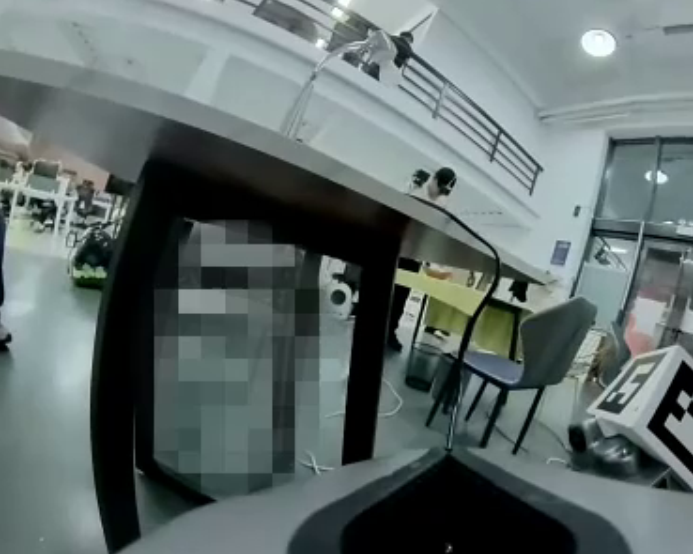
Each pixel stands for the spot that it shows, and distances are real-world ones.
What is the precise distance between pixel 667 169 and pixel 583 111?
5.873 feet

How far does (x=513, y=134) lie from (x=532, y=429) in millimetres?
4818

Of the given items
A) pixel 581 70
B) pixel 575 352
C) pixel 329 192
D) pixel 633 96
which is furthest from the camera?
pixel 581 70

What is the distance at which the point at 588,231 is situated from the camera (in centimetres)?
347.9

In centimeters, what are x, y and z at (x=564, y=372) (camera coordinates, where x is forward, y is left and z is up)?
(91.1, -89.9, -40.2)

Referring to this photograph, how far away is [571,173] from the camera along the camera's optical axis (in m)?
3.80

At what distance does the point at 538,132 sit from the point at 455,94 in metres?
2.10

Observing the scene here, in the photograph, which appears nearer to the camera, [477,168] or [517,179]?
[477,168]

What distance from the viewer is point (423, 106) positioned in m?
3.58

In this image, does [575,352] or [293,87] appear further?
[293,87]

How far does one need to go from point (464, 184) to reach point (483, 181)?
29.5 cm

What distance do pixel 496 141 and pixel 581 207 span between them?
1.79 m

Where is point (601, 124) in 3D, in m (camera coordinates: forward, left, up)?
(3.367, -4.110, 2.910)

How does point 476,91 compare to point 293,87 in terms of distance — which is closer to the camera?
point 293,87

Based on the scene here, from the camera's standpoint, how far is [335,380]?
164.4cm

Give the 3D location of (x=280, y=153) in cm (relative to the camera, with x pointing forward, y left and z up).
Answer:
(18.0, 4.3, 7.6)

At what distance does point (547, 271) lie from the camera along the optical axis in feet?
12.62

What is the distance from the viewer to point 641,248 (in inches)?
105.41

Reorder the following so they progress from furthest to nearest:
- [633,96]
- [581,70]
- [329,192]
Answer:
[581,70], [633,96], [329,192]

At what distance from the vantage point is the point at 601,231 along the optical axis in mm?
3350

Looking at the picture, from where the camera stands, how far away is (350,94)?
119.13 inches

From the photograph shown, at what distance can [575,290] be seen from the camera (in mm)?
3570

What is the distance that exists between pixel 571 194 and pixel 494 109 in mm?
1953
